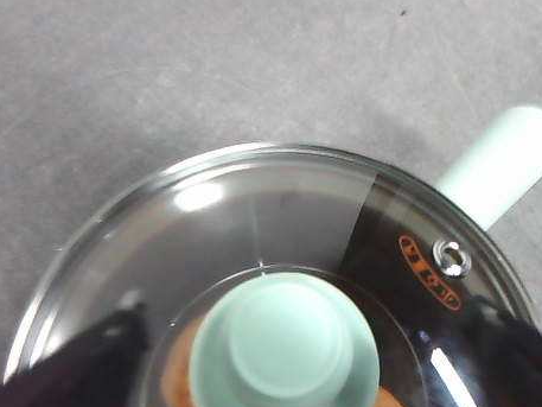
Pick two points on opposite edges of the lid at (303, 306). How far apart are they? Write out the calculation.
Real size: about 15.2 cm
Edge pixels: (30, 306), (529, 306)
Size in the image = 529 - 30 = 499 px
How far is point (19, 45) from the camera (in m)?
0.40
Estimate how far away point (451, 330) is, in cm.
17.3
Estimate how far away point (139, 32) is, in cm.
40.8
